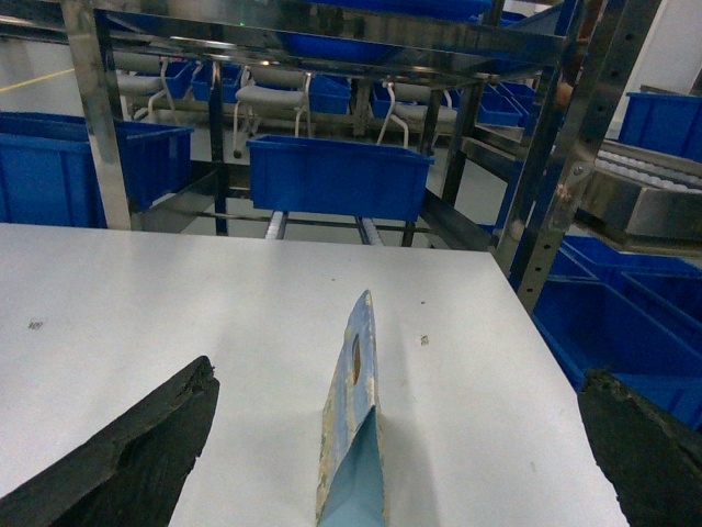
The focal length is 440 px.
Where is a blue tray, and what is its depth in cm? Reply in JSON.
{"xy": [301, 175], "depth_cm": 110.2}
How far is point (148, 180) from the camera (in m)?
1.01
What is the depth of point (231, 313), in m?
0.56
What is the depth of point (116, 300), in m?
0.56
